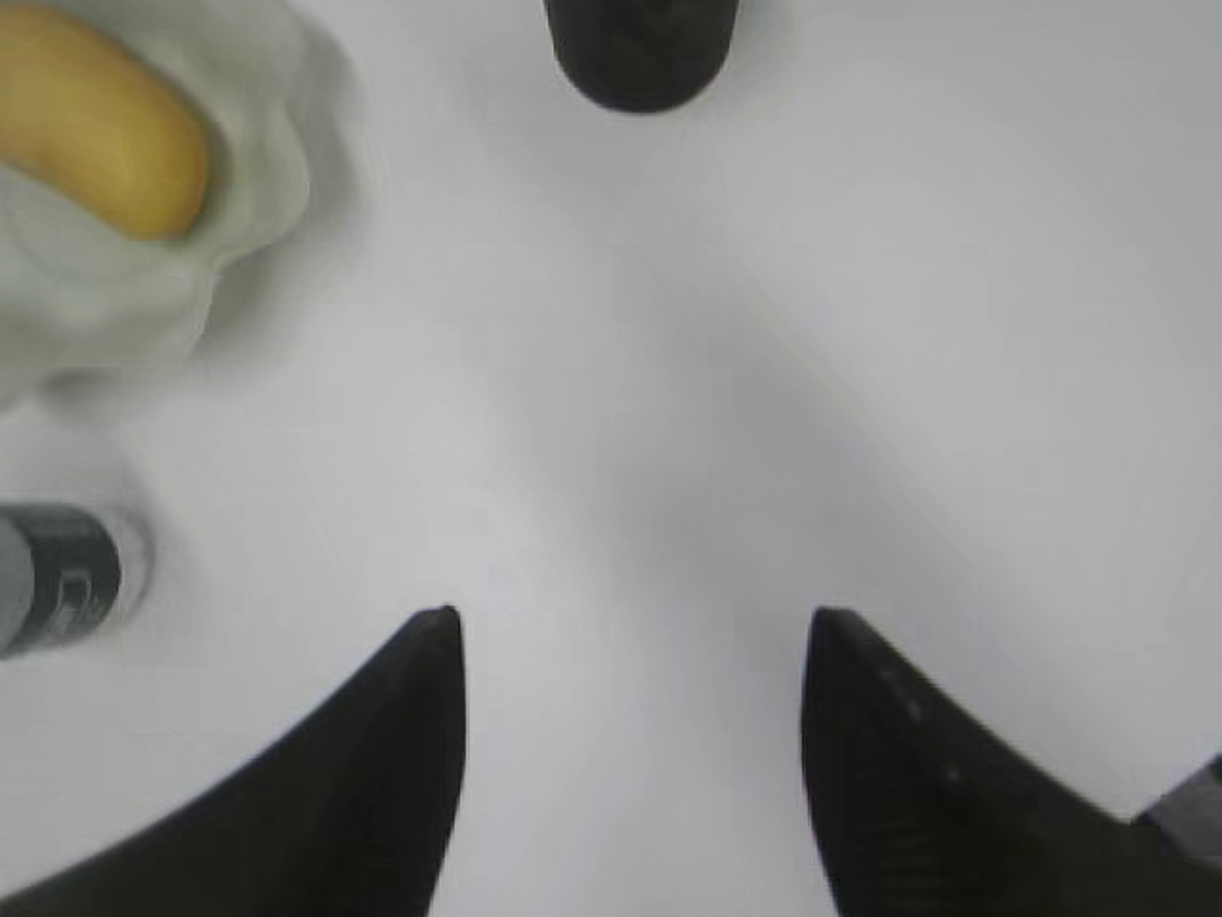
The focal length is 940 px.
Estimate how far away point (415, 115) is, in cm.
40.4
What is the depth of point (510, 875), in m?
0.373
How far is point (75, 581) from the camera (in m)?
0.338
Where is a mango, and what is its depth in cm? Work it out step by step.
Pixel: (104, 123)
Endpoints: (54, 188), (133, 55)
Span in pixels = sqrt((133 - 54)^2 + (188 - 55)^2) = 155 px
True span ≈ 6.1 cm
Distance = focal length * true span / span in pixels = 940 * 6.1 / 155 = 37.0 cm
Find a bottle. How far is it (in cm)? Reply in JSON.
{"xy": [56, 572], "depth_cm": 32.8}
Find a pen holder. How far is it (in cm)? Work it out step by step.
Pixel: (642, 48)
Endpoints: (556, 57), (726, 57)
Span in pixels = 726 - 556 = 170 px
True span ≈ 7.0 cm
Distance = focal length * true span / span in pixels = 940 * 7.0 / 170 = 38.7 cm
